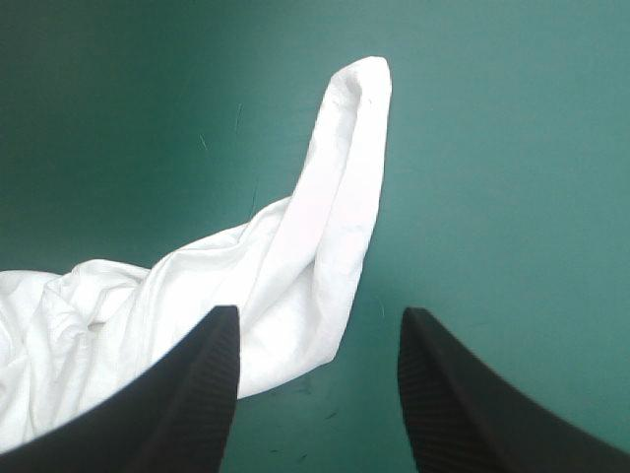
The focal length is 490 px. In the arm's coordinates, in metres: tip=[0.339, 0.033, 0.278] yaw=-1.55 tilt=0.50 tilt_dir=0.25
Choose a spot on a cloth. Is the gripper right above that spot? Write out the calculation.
Cloth: at (82, 330)
Spot straight below the gripper: (350, 302)
Error right in the picture ≈ -0.180 m
Error up in the picture ≈ -0.024 m
Picture right, in the arm's axes = (cos(yaw), sin(yaw)) = (cos(-1.55), sin(-1.55)) = (0.021, -1.000)
Picture up, in the arm's axes = (-sin(yaw), cos(yaw)) = (1.000, 0.021)
Move = error right * picture right + error up * picture up = -0.180 * (0.021, -1.000) + (-0.024) * (1.000, 0.021) = (-0.028, 0.179) m
Target = tip + move = (0.339, 0.033) + (-0.028, 0.179) = (0.311, 0.212) m
Distance to move = sqrt((-0.028)^2 + 0.179^2) = 0.181 m
Lined up (within 0.02 m)? 0.181 >= 0.02, so no
